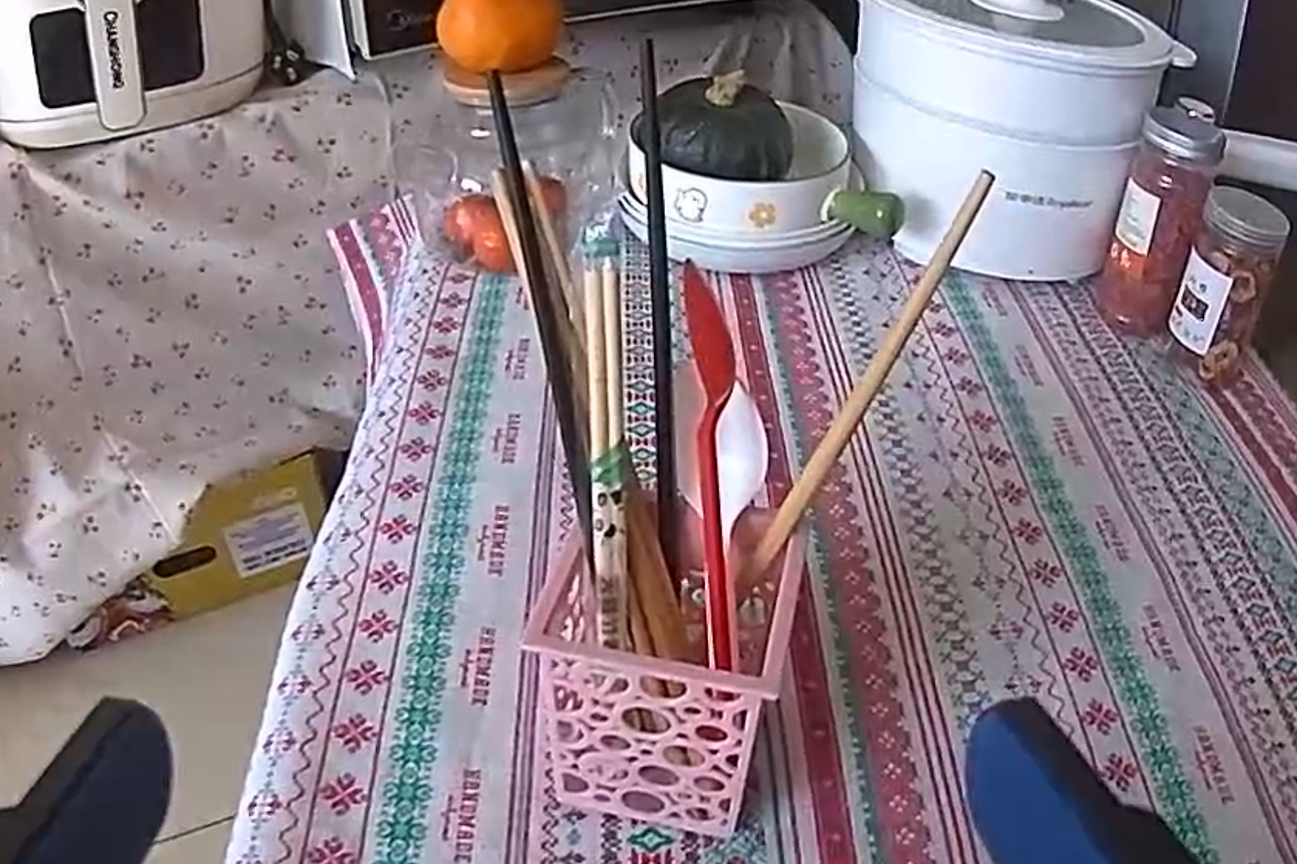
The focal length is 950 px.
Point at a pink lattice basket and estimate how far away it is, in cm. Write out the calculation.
Position in the image: (636, 734)
Opposite edges: (523, 644), (782, 691)
Size in the image = sqrt((782 - 523)^2 + (691 - 644)^2) = 263 px
True size: about 7.6 cm
Depth = focal length * true size / size in the image = 950 * 7.6 / 263 = 27.5 cm
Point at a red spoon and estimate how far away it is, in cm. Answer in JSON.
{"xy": [713, 351], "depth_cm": 28.1}
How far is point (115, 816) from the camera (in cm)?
8.7
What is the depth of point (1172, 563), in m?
0.405
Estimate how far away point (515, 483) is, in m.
0.467
